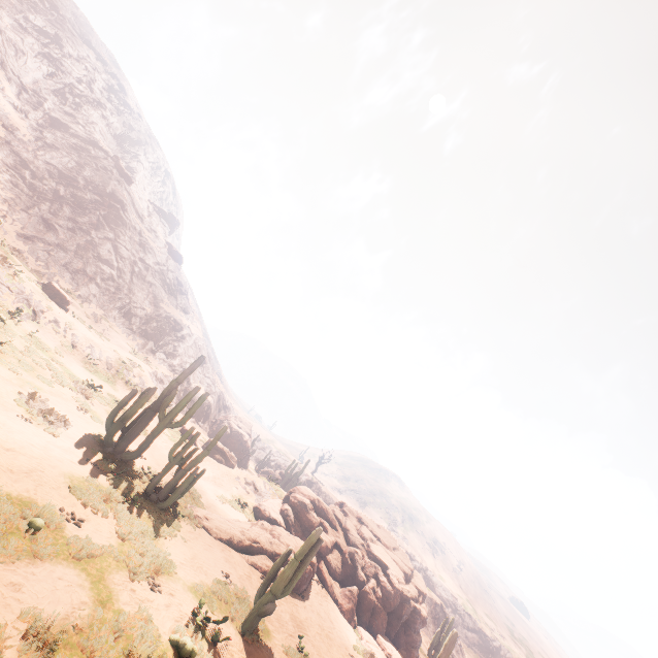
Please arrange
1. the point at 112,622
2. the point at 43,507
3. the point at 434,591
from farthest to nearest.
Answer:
the point at 434,591
the point at 43,507
the point at 112,622

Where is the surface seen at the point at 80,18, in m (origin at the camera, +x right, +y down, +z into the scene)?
(-49.16, -61.52, 65.27)

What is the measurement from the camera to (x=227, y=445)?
43.1 m

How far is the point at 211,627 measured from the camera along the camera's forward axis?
8.95 metres

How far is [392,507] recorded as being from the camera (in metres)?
71.8

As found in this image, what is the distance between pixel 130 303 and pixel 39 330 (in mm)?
21757

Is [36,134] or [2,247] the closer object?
[2,247]

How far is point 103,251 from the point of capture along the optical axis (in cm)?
4081

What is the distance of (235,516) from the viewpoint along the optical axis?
19.6 metres

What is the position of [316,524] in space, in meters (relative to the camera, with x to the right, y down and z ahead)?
(-0.88, 13.03, 22.00)

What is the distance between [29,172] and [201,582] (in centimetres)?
4716

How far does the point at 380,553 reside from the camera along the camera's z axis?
2239cm

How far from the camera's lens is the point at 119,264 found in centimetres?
4241

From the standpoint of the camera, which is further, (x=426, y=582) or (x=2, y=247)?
(x=426, y=582)

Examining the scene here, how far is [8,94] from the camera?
42.4m

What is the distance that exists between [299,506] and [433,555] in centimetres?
5834

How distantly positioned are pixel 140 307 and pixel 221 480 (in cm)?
2855

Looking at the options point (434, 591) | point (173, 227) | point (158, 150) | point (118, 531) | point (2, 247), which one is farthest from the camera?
point (158, 150)

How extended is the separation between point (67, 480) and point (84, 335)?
19.1 metres

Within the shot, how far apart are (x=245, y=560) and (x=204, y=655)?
7.67 metres

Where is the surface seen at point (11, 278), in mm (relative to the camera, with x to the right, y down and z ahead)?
(-19858, -3123, 20619)

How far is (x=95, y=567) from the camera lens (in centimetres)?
760

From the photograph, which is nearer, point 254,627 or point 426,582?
point 254,627
